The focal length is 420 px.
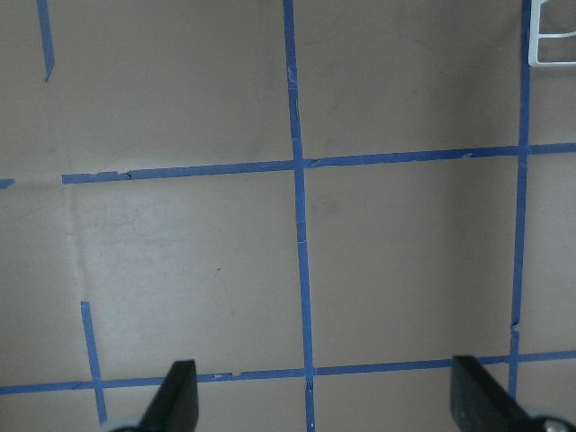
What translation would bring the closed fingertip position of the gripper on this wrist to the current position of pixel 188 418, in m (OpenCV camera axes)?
(-0.044, 0.007, -0.026)

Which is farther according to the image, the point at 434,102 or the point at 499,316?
the point at 499,316

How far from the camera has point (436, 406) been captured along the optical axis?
1.635 feet

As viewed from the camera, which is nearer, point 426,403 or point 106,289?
point 106,289

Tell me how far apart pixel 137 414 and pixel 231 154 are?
12.95 inches

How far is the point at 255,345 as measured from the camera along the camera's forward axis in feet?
1.580

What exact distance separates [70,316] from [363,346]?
0.335m

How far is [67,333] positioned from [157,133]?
0.828 ft

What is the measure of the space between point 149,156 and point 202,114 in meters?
0.071

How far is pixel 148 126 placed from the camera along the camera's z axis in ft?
1.423

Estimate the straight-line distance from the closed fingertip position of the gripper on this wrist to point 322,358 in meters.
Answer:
0.344

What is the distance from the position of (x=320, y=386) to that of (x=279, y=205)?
0.221 m

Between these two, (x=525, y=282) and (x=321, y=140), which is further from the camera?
(x=525, y=282)

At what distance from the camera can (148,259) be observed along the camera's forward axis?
0.461 meters

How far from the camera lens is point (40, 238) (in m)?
0.455

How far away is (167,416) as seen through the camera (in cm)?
11.2

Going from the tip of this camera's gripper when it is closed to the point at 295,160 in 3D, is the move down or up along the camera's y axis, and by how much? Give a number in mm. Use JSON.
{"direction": "up", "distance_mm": 116}

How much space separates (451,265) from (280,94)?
0.864ft

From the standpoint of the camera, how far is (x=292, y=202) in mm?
450

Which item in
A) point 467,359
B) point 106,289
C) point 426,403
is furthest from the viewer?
point 426,403

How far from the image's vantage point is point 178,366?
139mm

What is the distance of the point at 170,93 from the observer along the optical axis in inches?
16.84

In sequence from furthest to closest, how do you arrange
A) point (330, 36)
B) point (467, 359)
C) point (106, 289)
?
point (106, 289) > point (330, 36) > point (467, 359)

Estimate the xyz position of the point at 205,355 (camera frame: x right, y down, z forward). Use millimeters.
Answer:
(-97, 162, 483)

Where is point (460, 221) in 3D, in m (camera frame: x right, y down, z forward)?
(0.186, 0.006, 0.456)

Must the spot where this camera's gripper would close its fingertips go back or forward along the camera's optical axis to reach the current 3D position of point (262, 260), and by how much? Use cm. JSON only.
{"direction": "forward", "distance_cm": 30.2}

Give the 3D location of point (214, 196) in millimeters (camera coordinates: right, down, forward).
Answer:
(-81, -21, 448)
